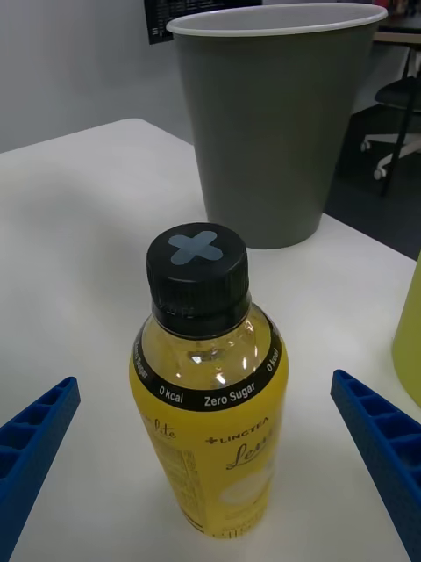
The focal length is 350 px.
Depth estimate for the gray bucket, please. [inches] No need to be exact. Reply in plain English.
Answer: The gray bucket lies at roughly 12in from the camera.
